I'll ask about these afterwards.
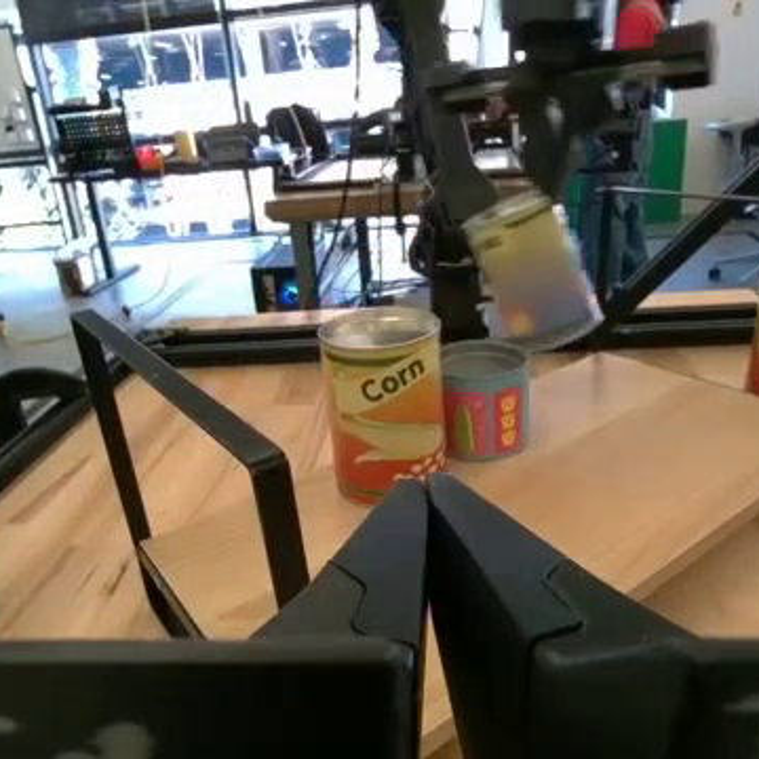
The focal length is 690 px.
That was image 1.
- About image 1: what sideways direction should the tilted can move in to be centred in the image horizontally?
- Left.
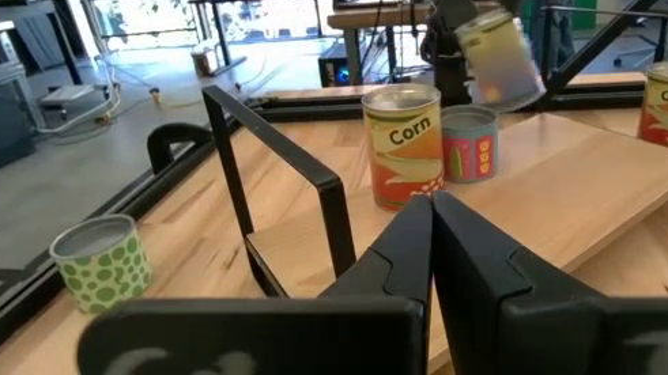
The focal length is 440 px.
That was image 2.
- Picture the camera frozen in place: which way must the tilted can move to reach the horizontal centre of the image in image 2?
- Left.
